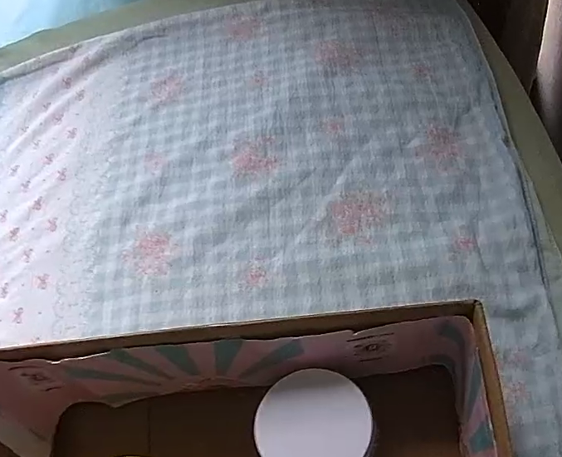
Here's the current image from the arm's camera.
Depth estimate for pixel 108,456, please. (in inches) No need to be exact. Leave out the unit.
13
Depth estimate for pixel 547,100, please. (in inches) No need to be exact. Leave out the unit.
29
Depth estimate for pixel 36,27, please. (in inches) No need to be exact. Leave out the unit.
35
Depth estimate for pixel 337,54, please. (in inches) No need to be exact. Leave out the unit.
20
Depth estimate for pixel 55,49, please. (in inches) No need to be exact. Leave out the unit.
24
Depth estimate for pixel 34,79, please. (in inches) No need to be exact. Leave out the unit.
23
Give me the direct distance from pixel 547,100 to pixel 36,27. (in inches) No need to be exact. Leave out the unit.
37
